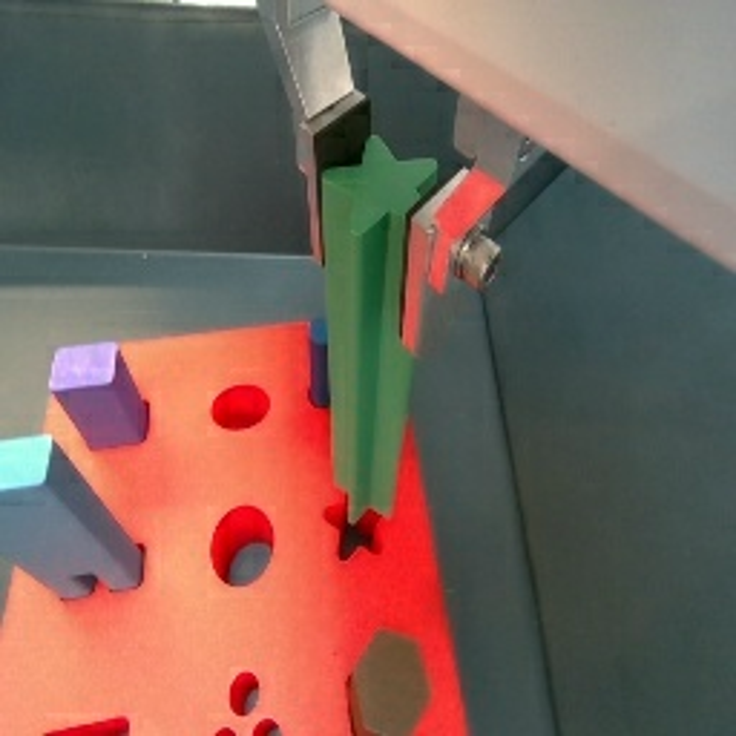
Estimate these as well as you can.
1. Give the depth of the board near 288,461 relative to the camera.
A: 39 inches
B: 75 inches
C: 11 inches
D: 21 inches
C: 11 inches
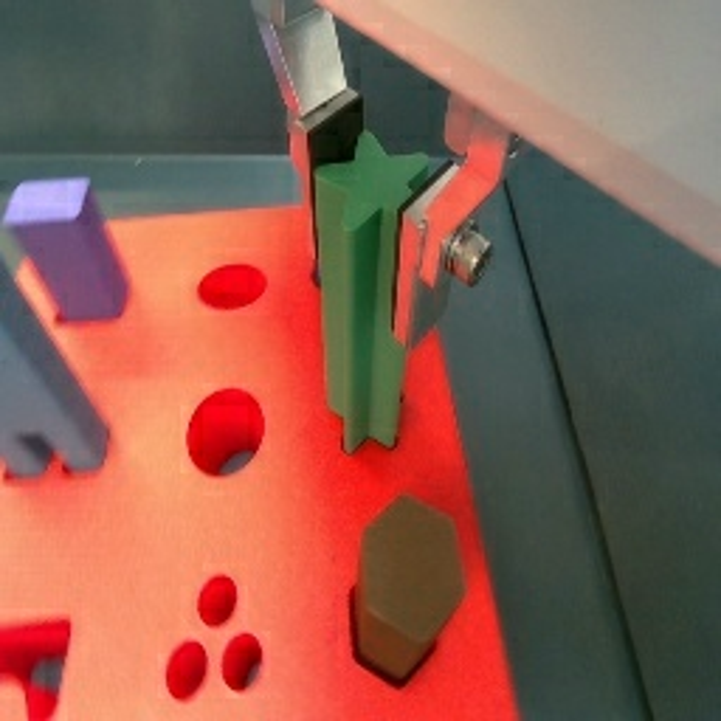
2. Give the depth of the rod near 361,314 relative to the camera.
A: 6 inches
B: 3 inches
A: 6 inches
